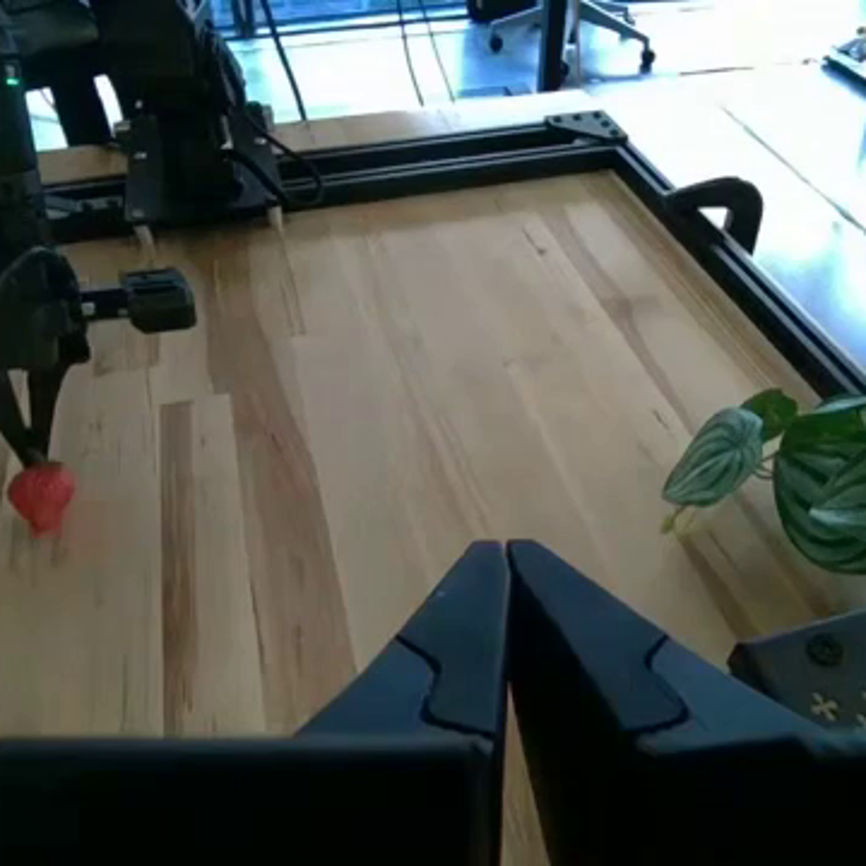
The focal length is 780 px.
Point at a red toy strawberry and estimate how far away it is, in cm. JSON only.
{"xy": [44, 484], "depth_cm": 40.7}
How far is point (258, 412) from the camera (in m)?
0.486
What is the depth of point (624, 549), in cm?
41.2
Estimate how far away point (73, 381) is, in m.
0.509
